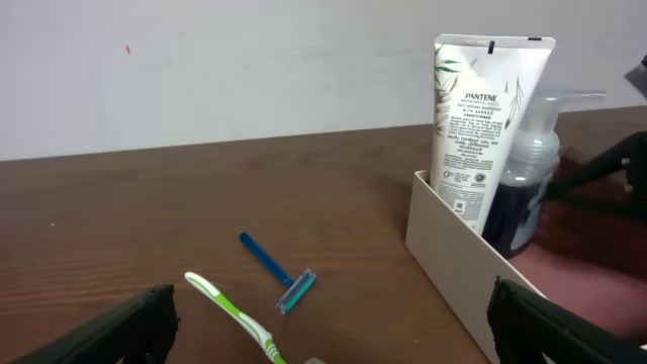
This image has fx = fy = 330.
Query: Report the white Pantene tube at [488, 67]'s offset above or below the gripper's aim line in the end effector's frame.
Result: Up 4.4 centimeters.
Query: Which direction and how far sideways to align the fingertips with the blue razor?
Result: Left 2.7 centimeters.
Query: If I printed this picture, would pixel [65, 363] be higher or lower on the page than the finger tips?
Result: Lower.
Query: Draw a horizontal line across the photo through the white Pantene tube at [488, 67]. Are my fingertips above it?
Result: No.
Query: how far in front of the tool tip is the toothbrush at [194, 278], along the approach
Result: 16.7 centimeters.
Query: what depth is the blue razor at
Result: 30.3 centimeters.
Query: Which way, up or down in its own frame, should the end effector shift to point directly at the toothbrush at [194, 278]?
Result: Down.
